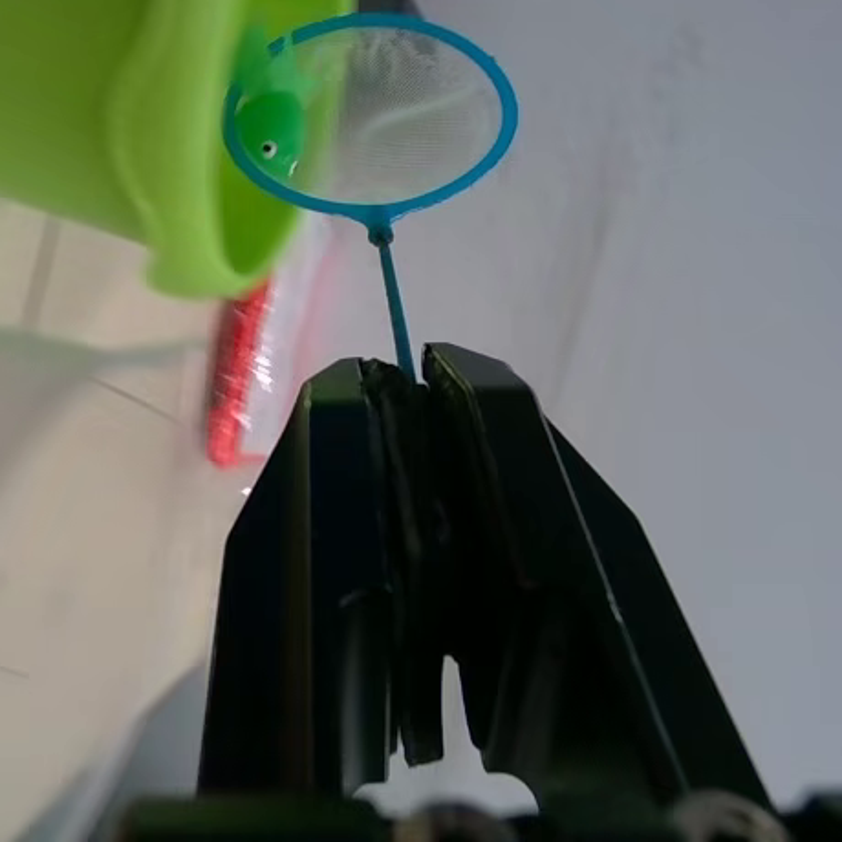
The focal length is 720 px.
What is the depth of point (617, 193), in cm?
65.2
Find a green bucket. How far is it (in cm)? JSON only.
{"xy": [129, 44], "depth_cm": 14.2}
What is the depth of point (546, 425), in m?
0.069
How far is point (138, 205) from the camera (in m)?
0.162
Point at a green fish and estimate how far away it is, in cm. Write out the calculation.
Location: (282, 118)
Edge pixels: (238, 103), (304, 103)
Span in pixels = 304 − 238 = 66 px
Real span ≈ 1.6 cm
Distance from the camera = focal length × real span ÷ span in pixels = 720 × 1.6 ÷ 66 = 17.5 cm
